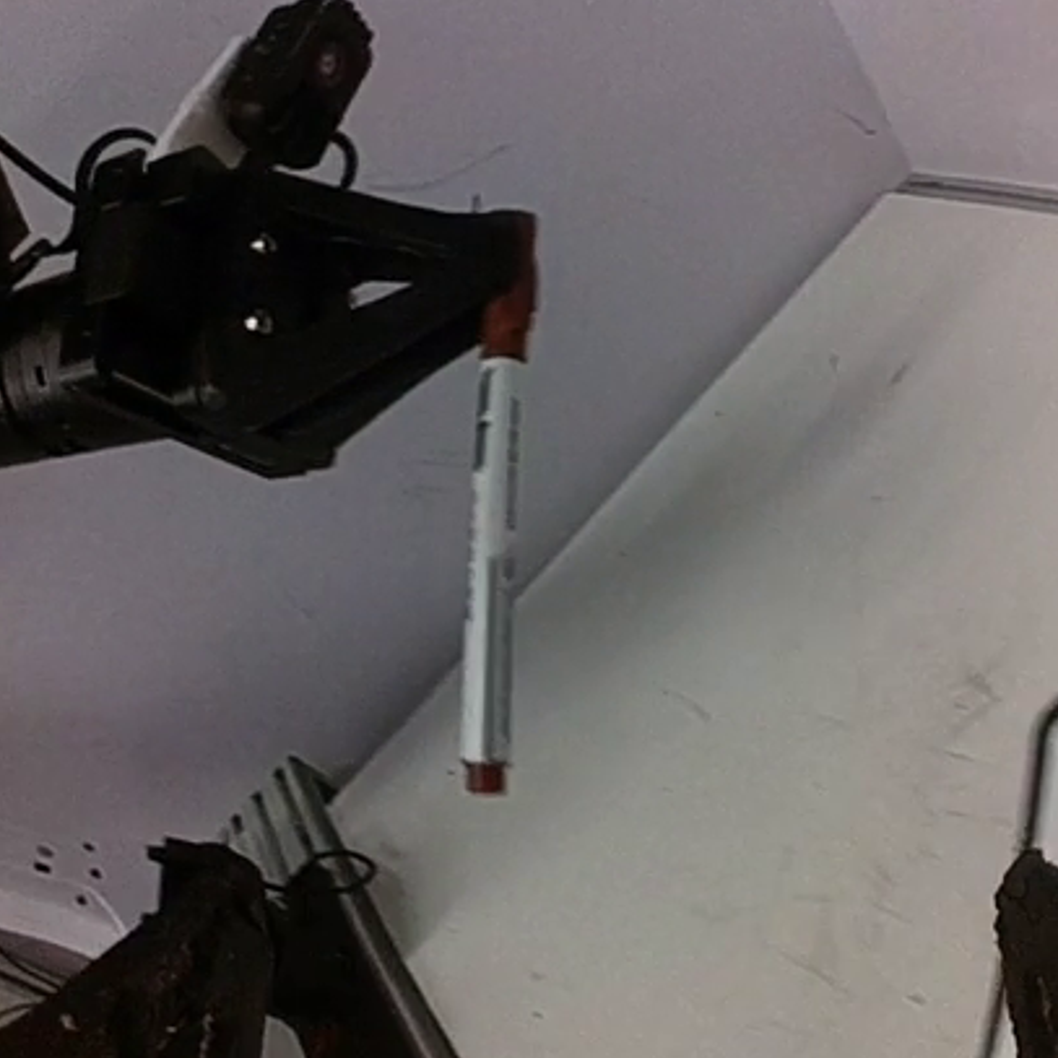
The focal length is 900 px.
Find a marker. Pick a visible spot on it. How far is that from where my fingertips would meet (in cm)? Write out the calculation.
Where the fingertips would meet: pixel (641, 930), depth ≈ 9.4 cm
Marker: pixel (490, 638), depth ≈ 19.1 cm
Ahead = object depth - fingertip depth = 19.1 - 9.4 = 9.7 cm
Right of the fingertips ≈ -3.1 cm
Down from the fingertips ≈ -1.8 cm
Total distance = √(ahead² + right² + down²) = √(9.7² + (-3.1)² + (-1.8)²) = 10.3 cm
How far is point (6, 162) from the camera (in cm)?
41.3
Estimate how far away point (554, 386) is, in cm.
65.8
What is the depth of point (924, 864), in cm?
37.8
